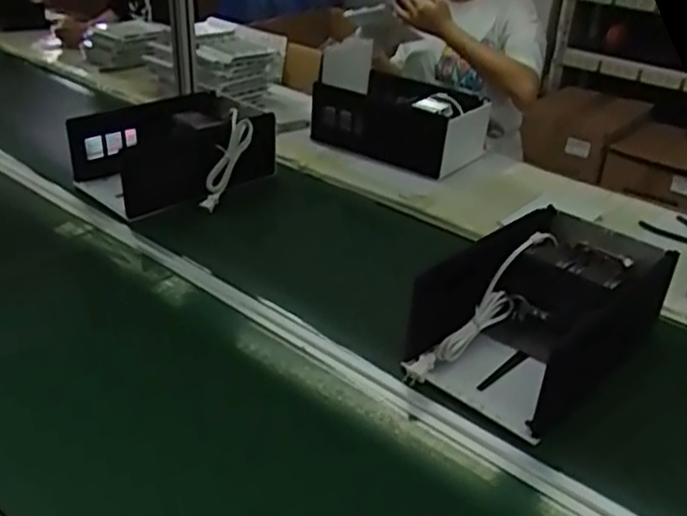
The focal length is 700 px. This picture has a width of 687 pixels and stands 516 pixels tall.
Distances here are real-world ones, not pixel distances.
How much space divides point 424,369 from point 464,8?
3.717 feet

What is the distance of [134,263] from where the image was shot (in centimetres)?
115.2

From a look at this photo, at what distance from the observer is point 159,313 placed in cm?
113.0

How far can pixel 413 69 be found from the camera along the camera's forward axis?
1837mm

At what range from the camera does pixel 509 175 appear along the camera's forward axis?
4.613 ft

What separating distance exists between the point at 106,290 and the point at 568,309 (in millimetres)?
707

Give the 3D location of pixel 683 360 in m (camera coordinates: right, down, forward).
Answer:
(0.498, 0.151, 1.032)

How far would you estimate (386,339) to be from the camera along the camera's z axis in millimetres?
1660

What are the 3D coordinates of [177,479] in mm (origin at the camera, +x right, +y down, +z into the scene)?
(-296, 394, 1255)

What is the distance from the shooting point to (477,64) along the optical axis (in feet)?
5.532

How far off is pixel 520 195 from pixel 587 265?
384 mm

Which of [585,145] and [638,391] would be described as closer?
[638,391]

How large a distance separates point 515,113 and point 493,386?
3.386ft

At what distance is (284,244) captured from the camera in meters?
1.470

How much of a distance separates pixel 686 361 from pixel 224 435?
0.748m

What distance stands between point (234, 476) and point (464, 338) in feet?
1.865

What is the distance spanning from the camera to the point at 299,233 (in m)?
1.466

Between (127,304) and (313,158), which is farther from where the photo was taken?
(313,158)

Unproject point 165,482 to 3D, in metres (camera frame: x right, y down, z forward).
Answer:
(-0.318, 0.401, 1.255)

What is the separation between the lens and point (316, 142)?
5.298 feet

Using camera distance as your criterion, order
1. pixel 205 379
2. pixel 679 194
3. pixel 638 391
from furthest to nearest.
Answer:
pixel 679 194 → pixel 205 379 → pixel 638 391

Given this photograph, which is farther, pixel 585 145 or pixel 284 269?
pixel 585 145

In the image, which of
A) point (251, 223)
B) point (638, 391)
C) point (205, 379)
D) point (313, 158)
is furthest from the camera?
point (313, 158)
